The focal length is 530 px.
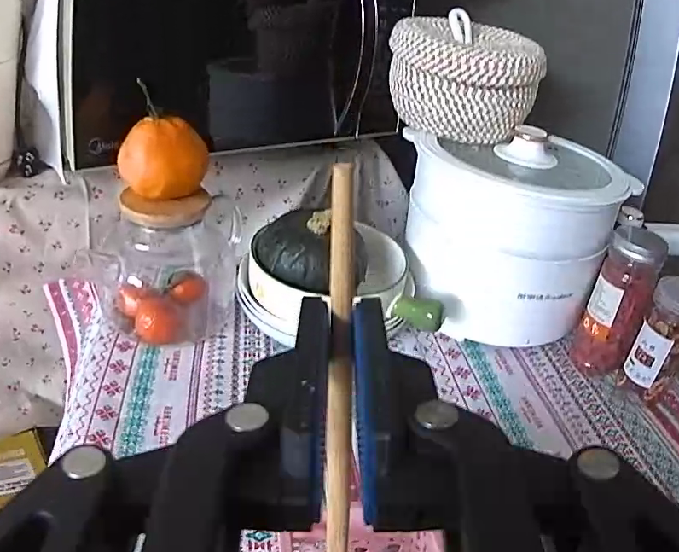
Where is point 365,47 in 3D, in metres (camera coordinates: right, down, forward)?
(0.033, -0.282, 0.608)

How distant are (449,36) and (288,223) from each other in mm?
251

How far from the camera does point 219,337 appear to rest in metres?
0.48

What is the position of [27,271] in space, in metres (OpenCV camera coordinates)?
(-0.349, 0.009, 0.518)

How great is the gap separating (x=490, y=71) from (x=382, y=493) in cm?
43.9

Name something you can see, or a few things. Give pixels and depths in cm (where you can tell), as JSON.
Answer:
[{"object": "wooden chopstick", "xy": [337, 327]}, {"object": "glossy white pot", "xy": [512, 259], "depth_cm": 44.5}]

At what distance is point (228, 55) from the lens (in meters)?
0.51

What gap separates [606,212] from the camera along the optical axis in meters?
0.43

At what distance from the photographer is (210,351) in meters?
0.46

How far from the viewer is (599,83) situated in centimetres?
62.0

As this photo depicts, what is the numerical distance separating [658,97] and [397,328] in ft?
1.49

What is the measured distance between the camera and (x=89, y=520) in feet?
0.20

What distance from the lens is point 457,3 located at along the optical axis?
2.487 ft

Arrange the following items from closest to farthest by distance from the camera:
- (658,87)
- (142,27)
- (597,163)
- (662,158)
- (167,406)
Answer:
1. (167,406)
2. (142,27)
3. (597,163)
4. (658,87)
5. (662,158)

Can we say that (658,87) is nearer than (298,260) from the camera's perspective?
No

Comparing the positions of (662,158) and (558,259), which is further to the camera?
(662,158)

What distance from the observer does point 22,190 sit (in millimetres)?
487

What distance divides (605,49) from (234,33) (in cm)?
48.8
